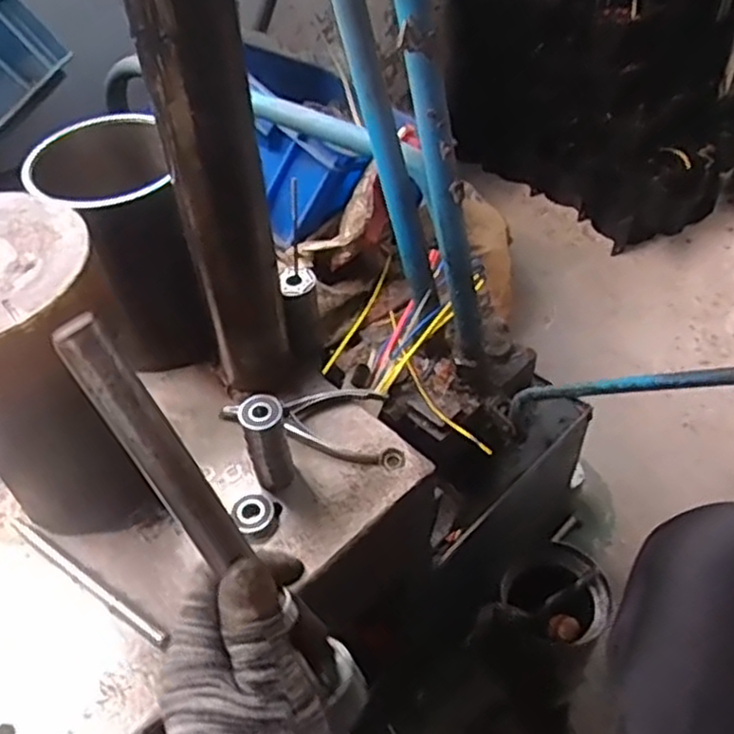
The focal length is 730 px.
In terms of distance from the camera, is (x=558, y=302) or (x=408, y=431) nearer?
(x=408, y=431)

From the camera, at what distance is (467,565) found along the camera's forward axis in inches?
34.23

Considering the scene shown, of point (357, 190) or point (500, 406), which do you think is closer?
point (500, 406)

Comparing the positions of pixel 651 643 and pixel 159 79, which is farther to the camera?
pixel 651 643

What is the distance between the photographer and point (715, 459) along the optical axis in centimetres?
110.2

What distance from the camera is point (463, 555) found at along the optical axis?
87.0 cm

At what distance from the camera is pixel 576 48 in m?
1.324

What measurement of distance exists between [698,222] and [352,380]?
43.69 inches

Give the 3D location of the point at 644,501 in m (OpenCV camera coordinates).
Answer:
(0.382, 0.185, 1.021)

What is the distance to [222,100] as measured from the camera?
1.491ft

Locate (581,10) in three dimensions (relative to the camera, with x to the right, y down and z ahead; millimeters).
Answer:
(389, -645, 1329)

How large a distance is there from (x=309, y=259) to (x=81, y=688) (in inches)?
19.73

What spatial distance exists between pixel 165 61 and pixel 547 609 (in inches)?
24.55

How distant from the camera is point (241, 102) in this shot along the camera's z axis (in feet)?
1.547

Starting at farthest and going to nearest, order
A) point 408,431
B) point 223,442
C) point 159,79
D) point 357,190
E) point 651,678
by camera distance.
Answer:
point 357,190
point 408,431
point 223,442
point 651,678
point 159,79

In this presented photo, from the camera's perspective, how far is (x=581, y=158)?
1.435 metres

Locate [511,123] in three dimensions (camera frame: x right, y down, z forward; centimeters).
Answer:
(30.3, -51.0, 153.7)

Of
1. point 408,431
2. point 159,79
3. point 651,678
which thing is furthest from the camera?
point 408,431

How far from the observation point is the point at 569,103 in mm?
1398

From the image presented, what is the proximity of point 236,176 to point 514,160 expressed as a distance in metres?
1.209

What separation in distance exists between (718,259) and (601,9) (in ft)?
1.718

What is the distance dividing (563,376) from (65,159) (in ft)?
2.928

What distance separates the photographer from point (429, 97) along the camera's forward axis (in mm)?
552
